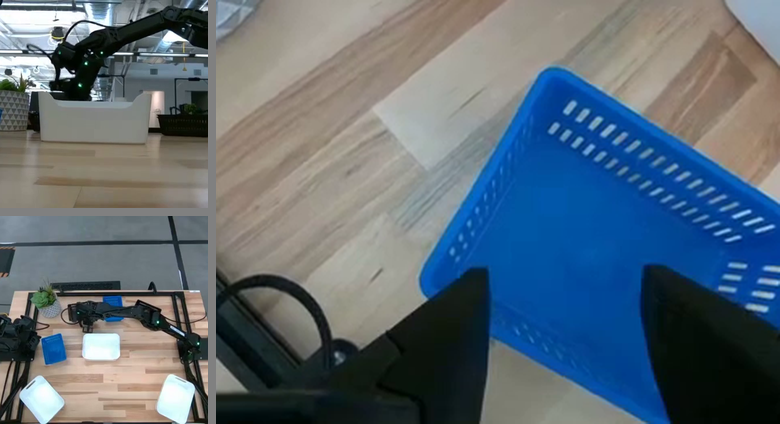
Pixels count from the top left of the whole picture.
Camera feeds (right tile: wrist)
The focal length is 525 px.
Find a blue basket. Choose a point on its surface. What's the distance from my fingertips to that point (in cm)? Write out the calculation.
Where the fingertips would meet: at (565, 291), depth ≈ 11.0 cm
Blue basket: at (617, 249), depth ≈ 28.1 cm
Forward = object depth - fingertip depth = 28.1 - 11.0 = 17.1 cm
Right of the fingertips ≈ 4.4 cm
Down from the fingertips ≈ 0.8 cm
Straight-line distance = √(forward² + right² + down²) = √(17.1² + 4.4² + 0.8²) = 17.7 cm
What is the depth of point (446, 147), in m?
0.27
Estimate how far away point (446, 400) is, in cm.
6.9
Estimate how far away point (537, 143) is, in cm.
28.0
